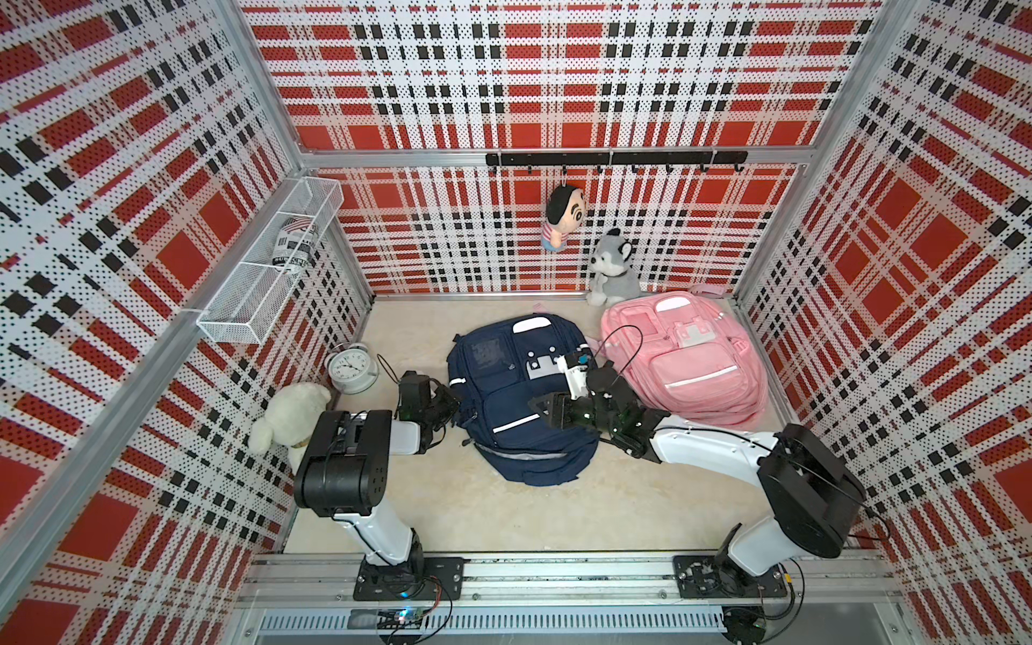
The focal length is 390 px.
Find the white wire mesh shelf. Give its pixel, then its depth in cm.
(245, 307), 69.7 cm
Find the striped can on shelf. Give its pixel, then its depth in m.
(295, 239), 0.765 m
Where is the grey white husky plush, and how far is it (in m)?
(613, 282), 1.128 m
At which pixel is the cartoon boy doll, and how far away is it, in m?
(566, 205), 0.918 m
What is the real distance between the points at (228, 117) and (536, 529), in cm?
98.9
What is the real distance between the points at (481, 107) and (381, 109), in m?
0.214
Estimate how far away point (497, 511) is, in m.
0.831
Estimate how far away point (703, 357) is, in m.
1.040
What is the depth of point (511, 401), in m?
0.958
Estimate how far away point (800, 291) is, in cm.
100.8
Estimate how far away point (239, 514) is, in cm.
74.2
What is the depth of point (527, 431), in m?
0.910
